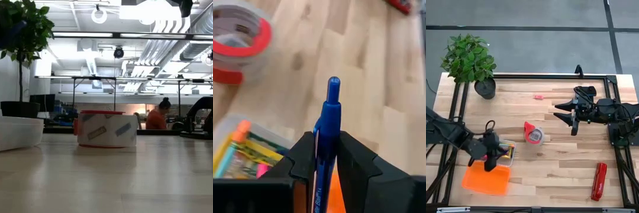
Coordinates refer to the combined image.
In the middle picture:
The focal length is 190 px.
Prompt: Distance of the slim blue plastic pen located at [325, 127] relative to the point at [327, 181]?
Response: 0.032 metres

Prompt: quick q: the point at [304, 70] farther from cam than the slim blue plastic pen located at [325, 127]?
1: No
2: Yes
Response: 2

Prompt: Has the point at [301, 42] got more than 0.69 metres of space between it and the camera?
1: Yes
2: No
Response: 2

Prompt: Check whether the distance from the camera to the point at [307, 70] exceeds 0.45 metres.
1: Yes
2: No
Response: 2

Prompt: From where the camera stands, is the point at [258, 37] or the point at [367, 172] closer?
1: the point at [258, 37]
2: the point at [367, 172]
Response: 2

